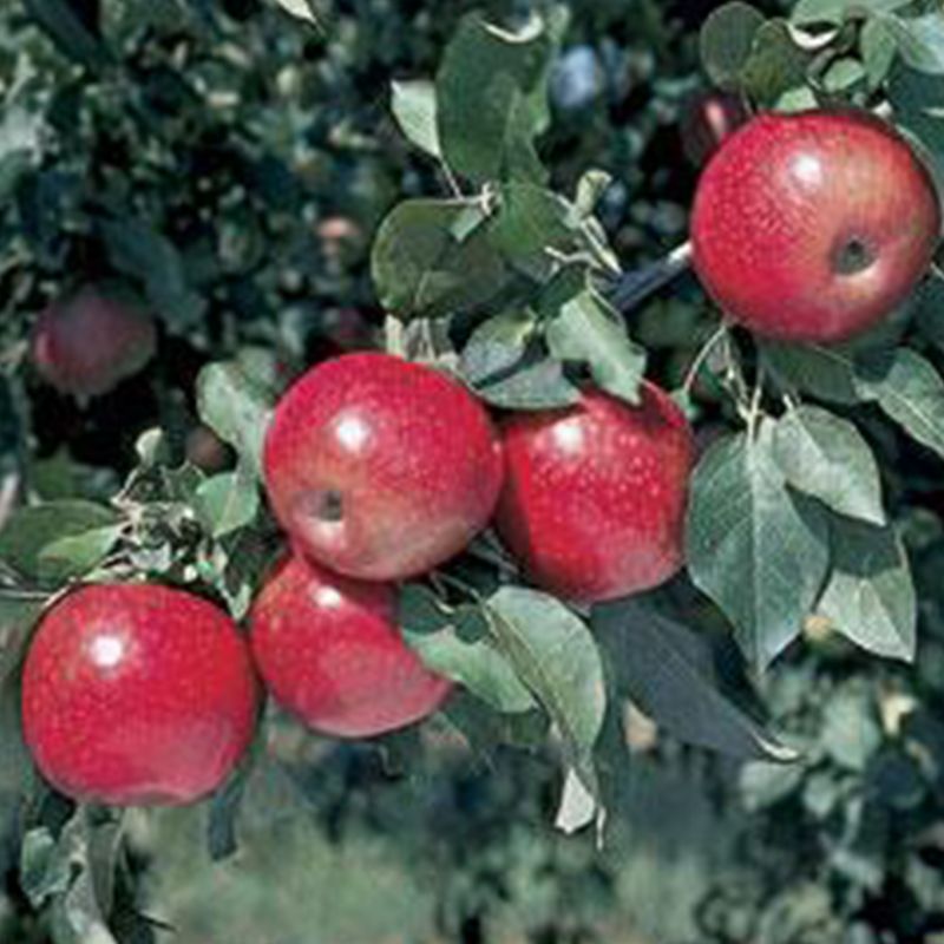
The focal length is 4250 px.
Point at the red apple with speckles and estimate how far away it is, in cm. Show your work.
Position in the image: (380, 466)
Endpoints: (267, 436), (496, 497)
Size in the image = √((496 - 267)² + (497 - 436)²) = 237 px
Physical size ≈ 7.7 cm
Depth = focal length · physical size / size in the image = 4250 · 7.7 / 237 = 138.1 cm
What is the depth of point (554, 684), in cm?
136.6
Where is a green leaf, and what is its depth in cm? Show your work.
Position in the image: (754, 544)
Endpoints: (733, 438), (778, 653)
Size in the image = √((778 - 733)² + (653 - 438)²) = 220 px
Physical size ≈ 7.2 cm
Depth = focal length · physical size / size in the image = 4250 · 7.2 / 220 = 139.1 cm
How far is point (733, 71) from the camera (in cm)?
142.3
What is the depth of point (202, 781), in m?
1.429
